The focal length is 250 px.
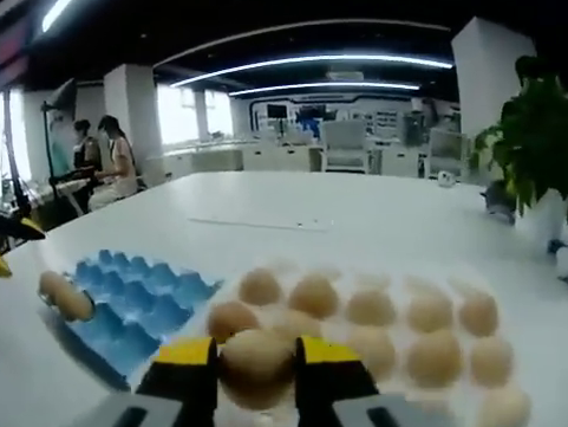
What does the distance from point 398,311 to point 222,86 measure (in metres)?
6.81

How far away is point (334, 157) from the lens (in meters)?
2.48

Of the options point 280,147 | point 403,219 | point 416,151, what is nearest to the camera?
point 403,219

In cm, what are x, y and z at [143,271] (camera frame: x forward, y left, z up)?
(27.4, 17.9, -7.4)

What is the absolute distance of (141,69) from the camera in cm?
337.8

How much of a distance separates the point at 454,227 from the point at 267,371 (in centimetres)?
49.1

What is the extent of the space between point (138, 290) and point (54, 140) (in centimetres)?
192.7

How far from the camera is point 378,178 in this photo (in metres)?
0.88

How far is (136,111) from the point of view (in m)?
3.47

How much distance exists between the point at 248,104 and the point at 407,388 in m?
7.03

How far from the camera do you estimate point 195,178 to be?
40.80 inches

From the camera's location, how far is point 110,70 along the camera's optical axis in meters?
3.11

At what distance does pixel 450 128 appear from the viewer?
5214 mm

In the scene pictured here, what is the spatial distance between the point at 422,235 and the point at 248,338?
1.300ft

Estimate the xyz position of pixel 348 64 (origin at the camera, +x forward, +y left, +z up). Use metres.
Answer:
(5.151, -1.678, 3.638)

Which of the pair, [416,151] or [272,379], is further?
[416,151]

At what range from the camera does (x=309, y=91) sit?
608.7 centimetres

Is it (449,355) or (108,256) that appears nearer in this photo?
(449,355)

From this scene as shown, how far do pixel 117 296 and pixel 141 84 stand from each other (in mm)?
4676

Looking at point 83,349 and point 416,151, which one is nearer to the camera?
point 83,349

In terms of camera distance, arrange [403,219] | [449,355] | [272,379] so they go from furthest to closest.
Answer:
[403,219] > [449,355] > [272,379]

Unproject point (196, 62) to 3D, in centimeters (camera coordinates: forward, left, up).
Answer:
(417.9, 170.2, 314.9)

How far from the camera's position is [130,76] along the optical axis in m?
3.18
